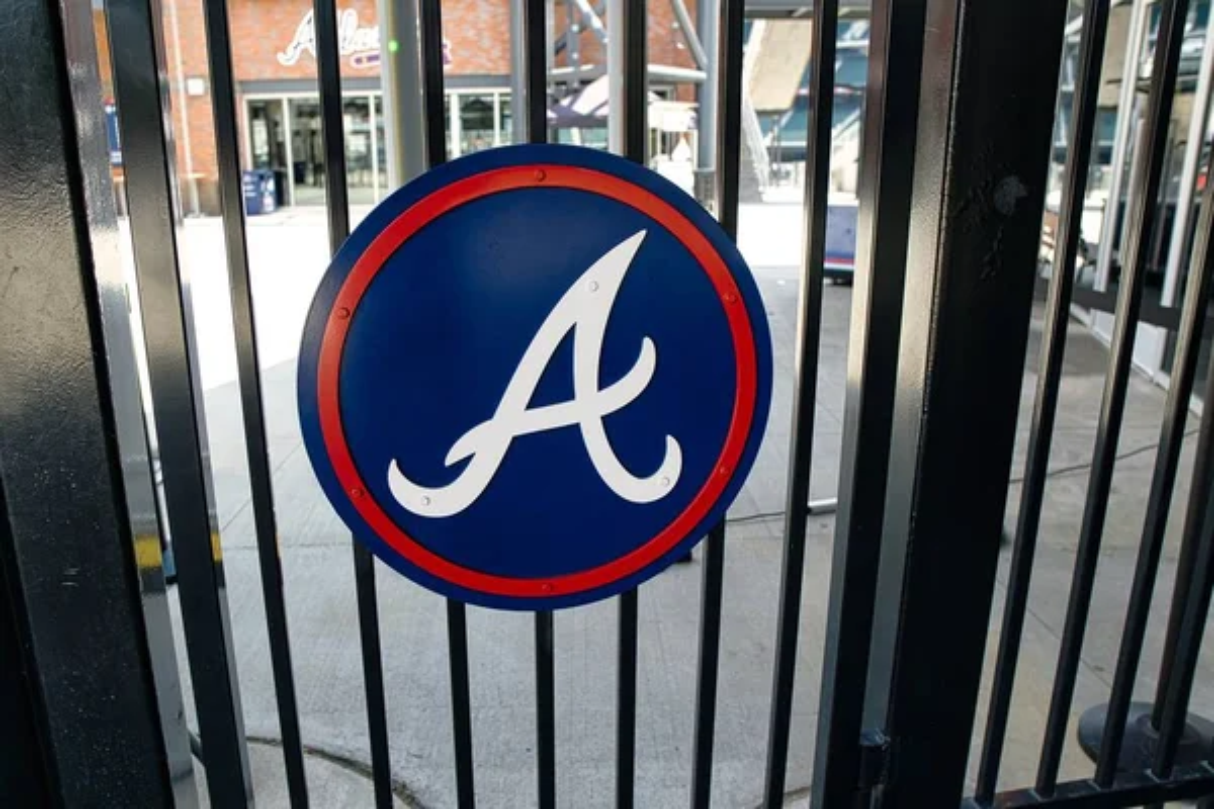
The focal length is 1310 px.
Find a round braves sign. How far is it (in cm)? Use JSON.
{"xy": [535, 377], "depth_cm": 165.2}
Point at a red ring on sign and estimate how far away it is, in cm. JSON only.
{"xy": [442, 209], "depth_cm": 159.6}
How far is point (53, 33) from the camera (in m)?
1.504
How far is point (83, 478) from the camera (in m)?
1.600
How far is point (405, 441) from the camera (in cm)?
164.8
